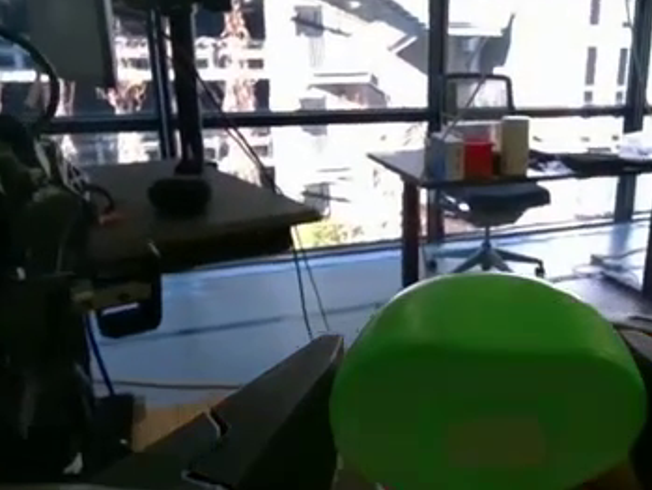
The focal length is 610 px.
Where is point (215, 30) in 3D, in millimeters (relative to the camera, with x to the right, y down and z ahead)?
(-570, -1144, 3378)

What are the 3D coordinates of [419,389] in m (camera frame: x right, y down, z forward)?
(0.014, 0.021, 0.086)

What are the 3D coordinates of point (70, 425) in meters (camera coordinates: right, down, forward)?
(-0.195, 0.141, 0.507)

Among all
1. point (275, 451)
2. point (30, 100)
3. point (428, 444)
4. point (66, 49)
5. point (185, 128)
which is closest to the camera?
point (275, 451)

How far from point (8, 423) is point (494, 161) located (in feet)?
6.801

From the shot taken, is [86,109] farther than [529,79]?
No

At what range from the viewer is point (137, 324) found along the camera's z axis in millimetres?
380

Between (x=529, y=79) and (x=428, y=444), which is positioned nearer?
(x=428, y=444)

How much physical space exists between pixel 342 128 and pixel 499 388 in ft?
11.858

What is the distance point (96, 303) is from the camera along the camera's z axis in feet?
1.157

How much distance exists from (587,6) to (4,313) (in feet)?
13.725

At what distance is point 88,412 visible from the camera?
509 millimetres

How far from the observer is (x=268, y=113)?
3535 millimetres

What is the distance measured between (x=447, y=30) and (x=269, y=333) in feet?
6.840

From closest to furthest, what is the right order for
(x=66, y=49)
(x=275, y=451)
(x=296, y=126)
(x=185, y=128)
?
(x=275, y=451) < (x=66, y=49) < (x=185, y=128) < (x=296, y=126)

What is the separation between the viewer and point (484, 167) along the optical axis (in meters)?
2.184

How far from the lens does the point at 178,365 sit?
2.643 m

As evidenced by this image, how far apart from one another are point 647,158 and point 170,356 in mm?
2187

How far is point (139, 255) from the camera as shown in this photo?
0.355 meters

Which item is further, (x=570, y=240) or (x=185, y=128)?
(x=570, y=240)

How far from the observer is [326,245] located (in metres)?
3.796

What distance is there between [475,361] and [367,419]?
0.063ft

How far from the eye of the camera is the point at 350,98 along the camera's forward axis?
3.585 m
